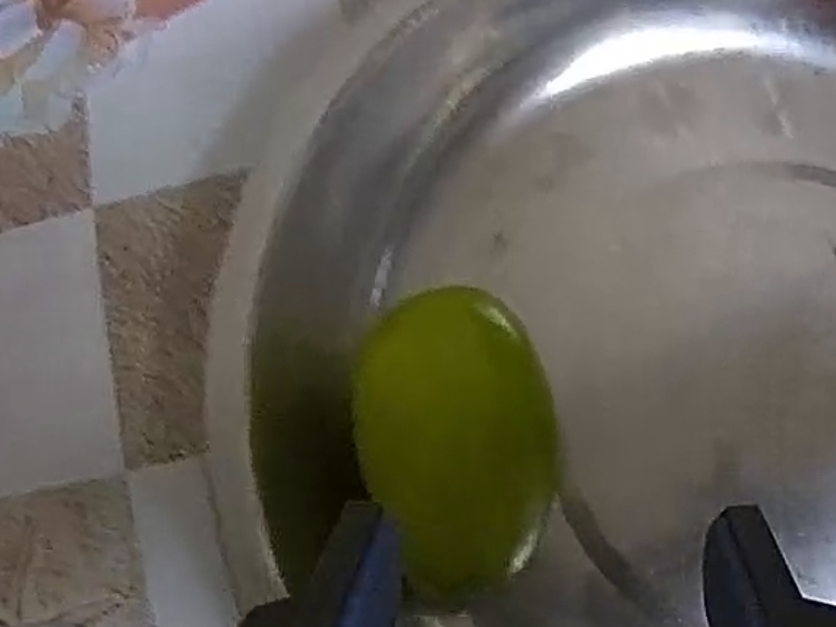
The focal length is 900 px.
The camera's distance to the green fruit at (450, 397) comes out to fifteen centimetres.
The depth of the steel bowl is twenty-one centimetres.
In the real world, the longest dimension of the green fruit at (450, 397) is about five centimetres.
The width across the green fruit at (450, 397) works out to four centimetres.
